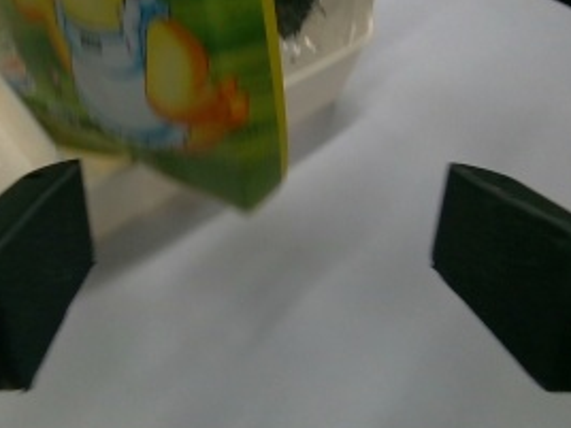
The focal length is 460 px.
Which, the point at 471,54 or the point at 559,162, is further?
the point at 471,54

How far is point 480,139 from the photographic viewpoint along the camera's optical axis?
0.30m

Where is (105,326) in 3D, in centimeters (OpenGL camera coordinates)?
(-7.5, -4.7, -18.7)

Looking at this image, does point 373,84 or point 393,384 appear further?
point 373,84

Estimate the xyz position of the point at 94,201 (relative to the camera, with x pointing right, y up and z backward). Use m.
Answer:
(-0.076, 0.005, -0.176)

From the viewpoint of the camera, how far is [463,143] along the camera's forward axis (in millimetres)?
294

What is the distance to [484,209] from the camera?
9.2cm

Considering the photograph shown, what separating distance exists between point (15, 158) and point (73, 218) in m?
0.16

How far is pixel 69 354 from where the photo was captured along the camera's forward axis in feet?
0.58

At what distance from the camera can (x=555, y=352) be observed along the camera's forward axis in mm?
80

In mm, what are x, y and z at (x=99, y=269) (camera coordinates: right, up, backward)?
(-84, -25, -201)

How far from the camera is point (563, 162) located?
0.984ft

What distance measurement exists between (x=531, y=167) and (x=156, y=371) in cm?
24.4

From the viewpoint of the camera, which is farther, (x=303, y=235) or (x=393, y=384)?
(x=303, y=235)

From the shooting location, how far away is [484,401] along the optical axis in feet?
0.67

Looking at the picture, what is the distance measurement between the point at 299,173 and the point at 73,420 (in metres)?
0.16

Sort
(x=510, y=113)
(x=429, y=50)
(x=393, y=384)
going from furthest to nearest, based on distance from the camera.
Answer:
(x=429, y=50) → (x=510, y=113) → (x=393, y=384)

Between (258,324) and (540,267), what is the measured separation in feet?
0.45

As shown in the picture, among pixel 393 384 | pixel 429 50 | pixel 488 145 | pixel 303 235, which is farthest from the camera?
pixel 429 50

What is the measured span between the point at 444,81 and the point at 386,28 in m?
0.07

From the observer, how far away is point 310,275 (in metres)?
0.22

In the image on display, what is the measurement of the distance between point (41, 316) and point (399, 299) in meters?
0.17

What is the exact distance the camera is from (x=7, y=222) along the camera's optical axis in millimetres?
73
